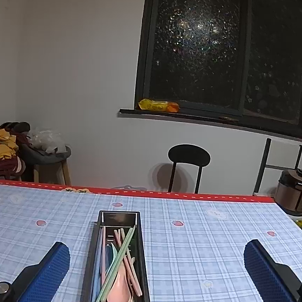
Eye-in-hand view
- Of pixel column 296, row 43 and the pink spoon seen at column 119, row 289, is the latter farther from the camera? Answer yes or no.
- No.
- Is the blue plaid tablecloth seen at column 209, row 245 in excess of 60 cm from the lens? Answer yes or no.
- No.
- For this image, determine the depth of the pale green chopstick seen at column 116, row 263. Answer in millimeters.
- Depth: 346 mm.
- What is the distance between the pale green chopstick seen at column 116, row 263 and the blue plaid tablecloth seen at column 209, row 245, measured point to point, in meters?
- Roughly 0.23 m.
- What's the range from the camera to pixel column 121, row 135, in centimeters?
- 140 cm.
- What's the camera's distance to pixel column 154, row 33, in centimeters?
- Depth: 134 cm.
